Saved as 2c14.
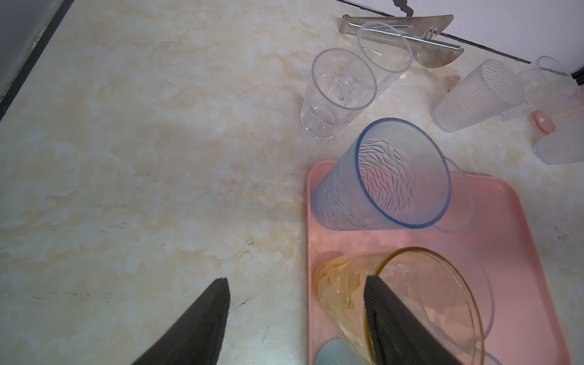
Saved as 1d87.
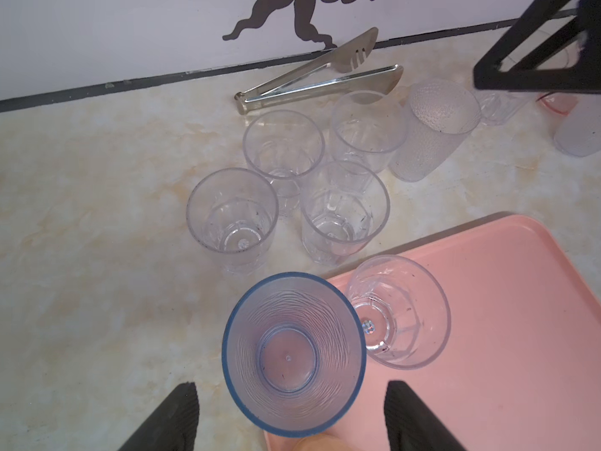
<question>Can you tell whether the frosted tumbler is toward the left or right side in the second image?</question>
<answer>Right.</answer>
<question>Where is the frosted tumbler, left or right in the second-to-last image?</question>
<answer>Right.</answer>
